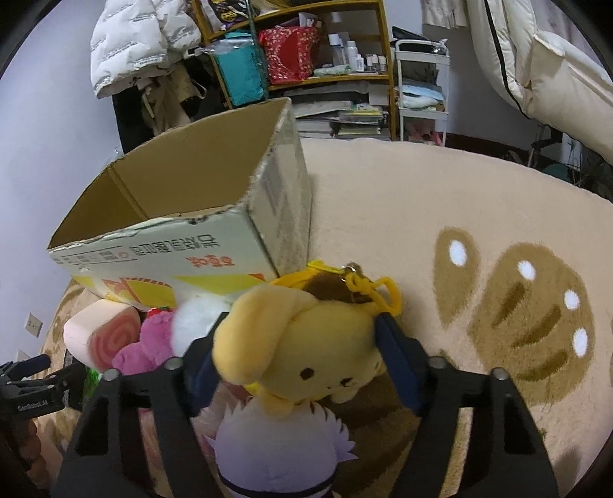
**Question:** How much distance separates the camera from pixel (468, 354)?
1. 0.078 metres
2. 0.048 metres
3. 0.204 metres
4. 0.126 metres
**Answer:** 4

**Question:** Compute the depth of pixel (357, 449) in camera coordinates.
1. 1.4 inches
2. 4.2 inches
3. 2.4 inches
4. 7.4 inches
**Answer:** 2

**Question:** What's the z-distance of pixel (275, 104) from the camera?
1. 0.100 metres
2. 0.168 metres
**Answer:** 2

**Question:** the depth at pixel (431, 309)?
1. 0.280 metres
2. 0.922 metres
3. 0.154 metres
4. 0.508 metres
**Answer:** 3

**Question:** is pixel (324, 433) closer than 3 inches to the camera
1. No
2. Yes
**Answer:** 1

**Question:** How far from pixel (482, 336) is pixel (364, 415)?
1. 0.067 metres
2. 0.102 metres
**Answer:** 2

